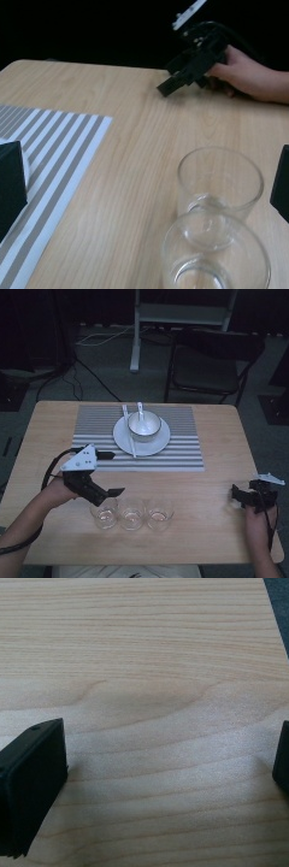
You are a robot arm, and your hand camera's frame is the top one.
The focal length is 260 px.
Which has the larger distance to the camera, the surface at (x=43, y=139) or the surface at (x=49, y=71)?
the surface at (x=49, y=71)

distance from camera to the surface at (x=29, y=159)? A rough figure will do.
38 cm

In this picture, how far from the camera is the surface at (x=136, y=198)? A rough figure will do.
32 cm

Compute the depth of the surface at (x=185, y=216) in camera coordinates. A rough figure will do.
21 cm

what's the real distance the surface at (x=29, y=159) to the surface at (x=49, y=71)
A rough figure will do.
28 cm

